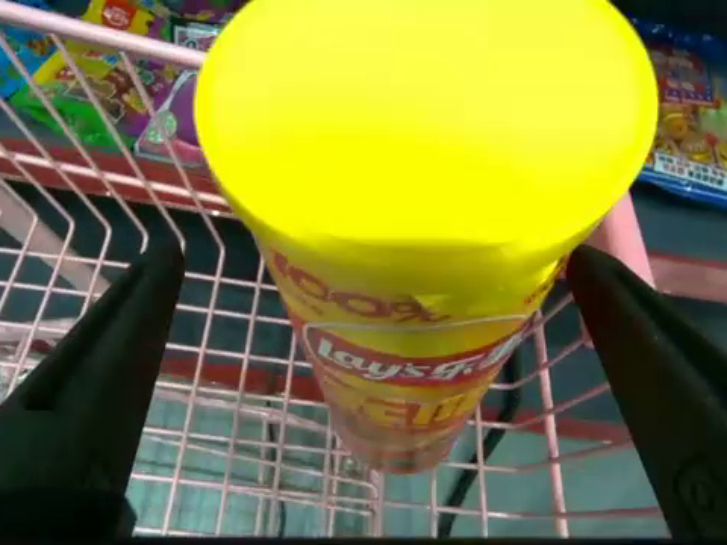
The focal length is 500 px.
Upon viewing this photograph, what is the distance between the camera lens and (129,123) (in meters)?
0.425

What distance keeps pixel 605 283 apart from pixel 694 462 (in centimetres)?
4.1

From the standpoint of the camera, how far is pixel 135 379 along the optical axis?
0.096 metres

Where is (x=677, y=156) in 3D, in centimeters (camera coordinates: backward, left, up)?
(-46.0, -28.6, 10.6)

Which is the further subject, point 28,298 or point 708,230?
point 28,298

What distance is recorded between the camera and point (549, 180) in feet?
0.220

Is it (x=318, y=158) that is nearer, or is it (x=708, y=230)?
(x=318, y=158)

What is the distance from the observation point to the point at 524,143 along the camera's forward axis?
2.71 inches

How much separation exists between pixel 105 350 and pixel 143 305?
0.014 m

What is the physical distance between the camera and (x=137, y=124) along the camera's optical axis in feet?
1.386

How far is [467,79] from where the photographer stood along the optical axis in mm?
72

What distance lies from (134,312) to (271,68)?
57 mm

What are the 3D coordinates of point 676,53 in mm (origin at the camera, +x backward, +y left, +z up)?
(-524, -324, 227)

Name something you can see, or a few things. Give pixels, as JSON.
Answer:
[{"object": "can", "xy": [426, 348]}]

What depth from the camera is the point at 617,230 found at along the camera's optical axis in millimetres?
175

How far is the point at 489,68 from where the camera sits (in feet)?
0.239

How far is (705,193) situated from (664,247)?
58mm

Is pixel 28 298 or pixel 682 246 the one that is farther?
pixel 28 298
